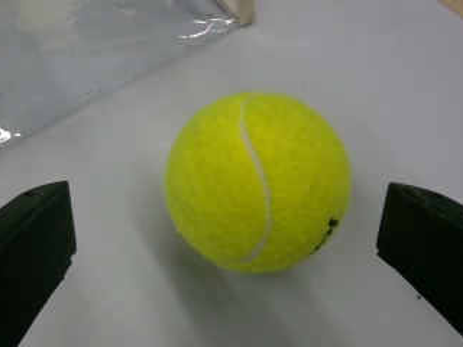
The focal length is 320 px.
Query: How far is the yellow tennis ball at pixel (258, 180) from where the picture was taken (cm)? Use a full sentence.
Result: Seen from the camera, the yellow tennis ball at pixel (258, 180) lies at a depth of 8.9 centimeters.
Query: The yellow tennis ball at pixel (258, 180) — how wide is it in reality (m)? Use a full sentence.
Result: Side to side, the width of the yellow tennis ball at pixel (258, 180) is about 0.057 meters.
